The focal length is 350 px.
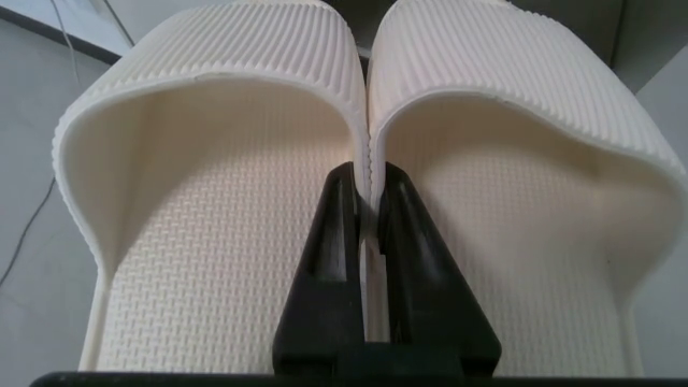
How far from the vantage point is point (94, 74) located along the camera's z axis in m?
1.361

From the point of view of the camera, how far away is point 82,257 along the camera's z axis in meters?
1.055

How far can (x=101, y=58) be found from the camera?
1.239 meters
